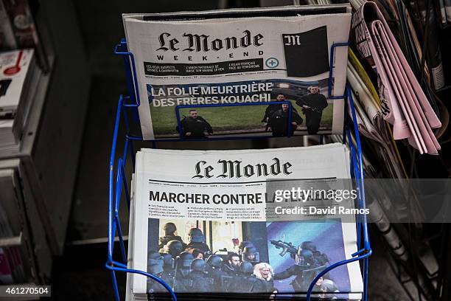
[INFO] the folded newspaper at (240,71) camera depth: 1.36 meters
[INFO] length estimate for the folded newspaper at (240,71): 0.31 meters
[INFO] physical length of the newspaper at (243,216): 0.32 meters
